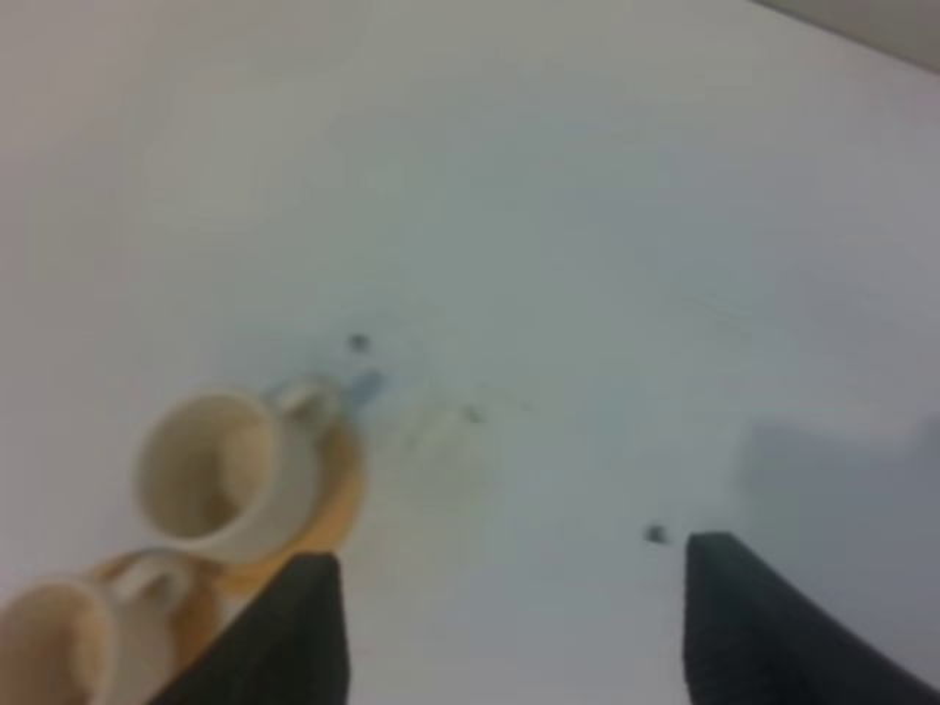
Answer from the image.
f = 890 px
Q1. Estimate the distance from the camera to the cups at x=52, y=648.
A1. The estimated depth of the cups at x=52, y=648 from the camera is 284 millimetres.

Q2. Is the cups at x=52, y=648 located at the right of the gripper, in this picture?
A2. No.

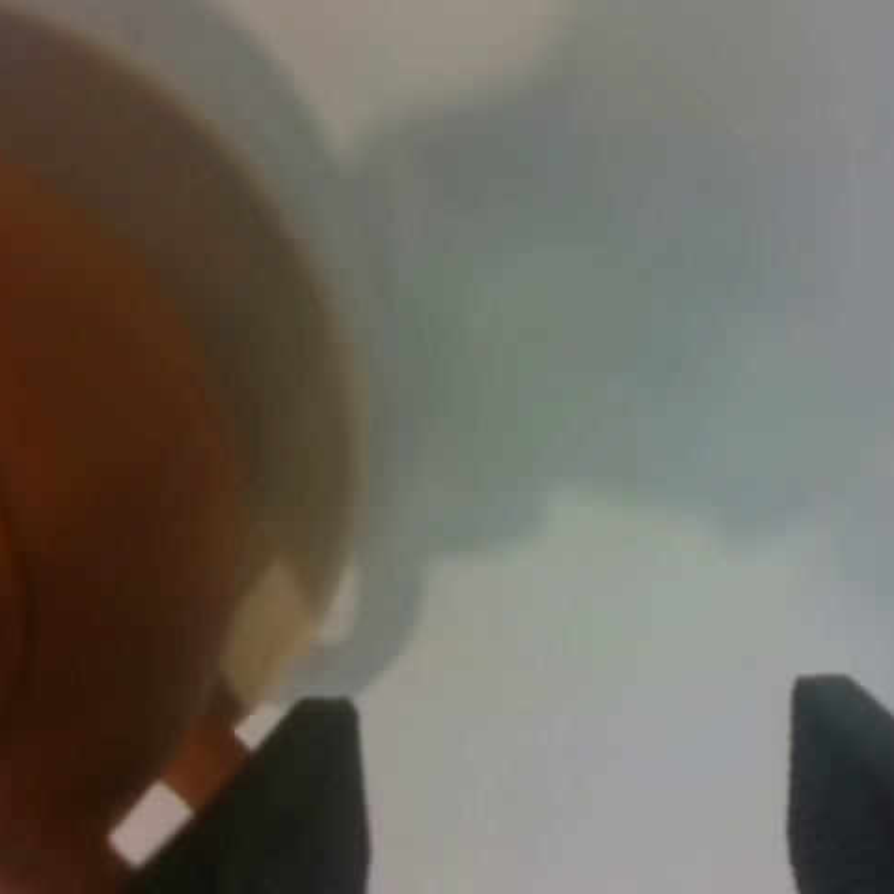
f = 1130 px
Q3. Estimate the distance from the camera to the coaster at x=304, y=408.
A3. The estimated depth of the coaster at x=304, y=408 from the camera is 158 millimetres.

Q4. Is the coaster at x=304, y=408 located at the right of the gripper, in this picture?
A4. No.

